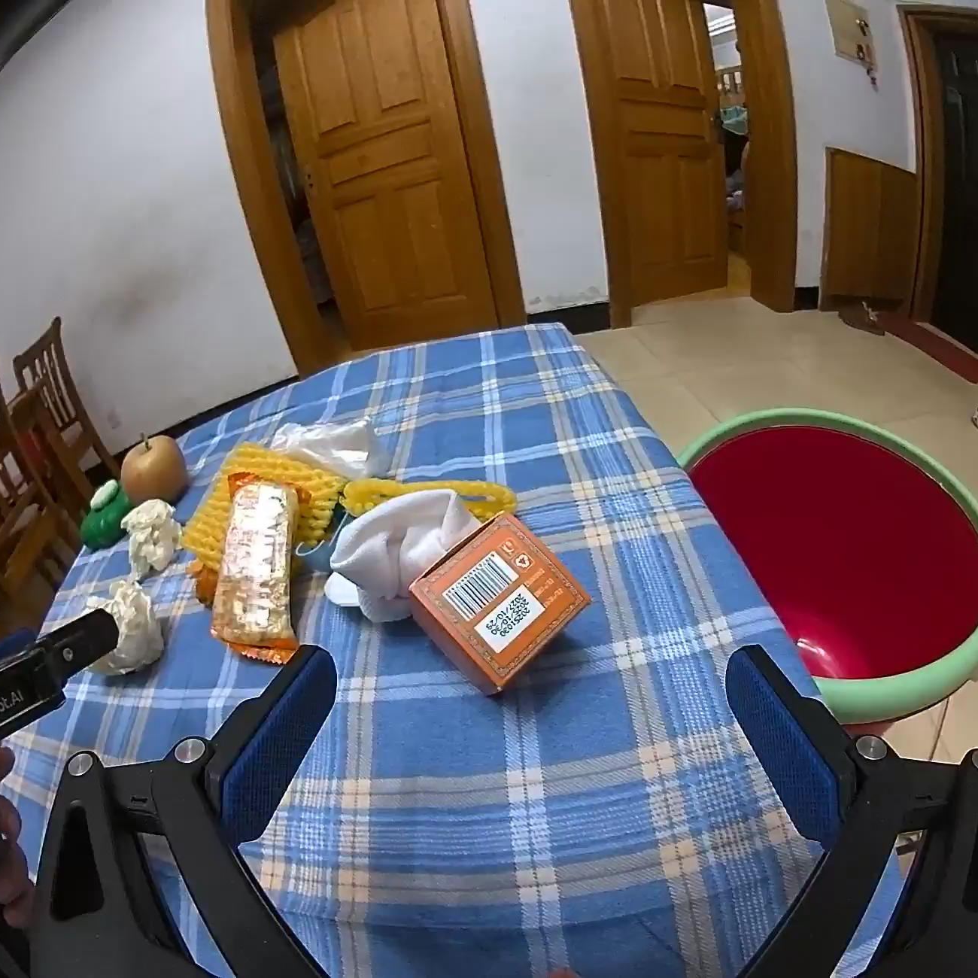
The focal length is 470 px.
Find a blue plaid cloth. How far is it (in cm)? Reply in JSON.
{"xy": [593, 820], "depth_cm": 13.2}
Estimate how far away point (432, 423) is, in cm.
33.9
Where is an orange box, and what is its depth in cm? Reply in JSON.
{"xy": [497, 596], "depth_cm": 14.6}
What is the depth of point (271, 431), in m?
0.39
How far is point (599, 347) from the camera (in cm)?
174.5
